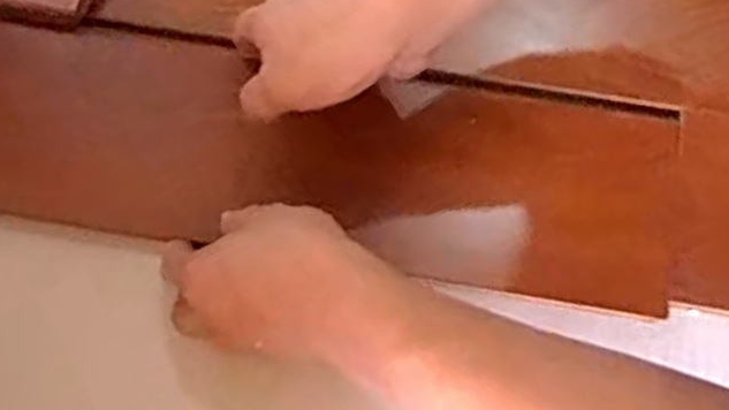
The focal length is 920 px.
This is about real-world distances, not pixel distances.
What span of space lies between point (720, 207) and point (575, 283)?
0.104 meters

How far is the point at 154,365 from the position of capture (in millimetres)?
638

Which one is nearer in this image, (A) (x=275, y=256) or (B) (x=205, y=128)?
(A) (x=275, y=256)

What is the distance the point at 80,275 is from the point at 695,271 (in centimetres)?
41.4

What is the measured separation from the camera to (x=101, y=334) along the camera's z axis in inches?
25.53

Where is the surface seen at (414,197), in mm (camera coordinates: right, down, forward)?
(31, -5, 575)

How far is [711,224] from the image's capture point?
1.839 ft

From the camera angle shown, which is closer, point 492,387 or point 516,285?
point 492,387

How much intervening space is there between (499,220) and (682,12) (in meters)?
0.191

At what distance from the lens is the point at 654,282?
1.808 feet

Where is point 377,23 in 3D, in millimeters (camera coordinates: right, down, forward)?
(6, -90, 451)

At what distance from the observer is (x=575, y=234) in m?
0.566

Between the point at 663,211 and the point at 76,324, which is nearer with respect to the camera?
the point at 663,211

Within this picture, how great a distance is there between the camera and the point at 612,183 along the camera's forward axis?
577mm

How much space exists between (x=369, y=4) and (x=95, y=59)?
23.9 centimetres

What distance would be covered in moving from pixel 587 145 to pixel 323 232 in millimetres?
213

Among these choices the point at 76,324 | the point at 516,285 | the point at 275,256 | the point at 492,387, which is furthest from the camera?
the point at 76,324

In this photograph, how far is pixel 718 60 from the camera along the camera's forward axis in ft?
1.939

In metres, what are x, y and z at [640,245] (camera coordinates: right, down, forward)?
(0.169, 0.025, 0.561)

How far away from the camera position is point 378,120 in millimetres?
583

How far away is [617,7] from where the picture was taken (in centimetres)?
60.3

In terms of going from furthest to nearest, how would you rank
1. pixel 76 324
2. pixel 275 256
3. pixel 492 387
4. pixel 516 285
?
pixel 76 324, pixel 516 285, pixel 275 256, pixel 492 387

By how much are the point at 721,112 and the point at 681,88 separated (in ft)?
0.096
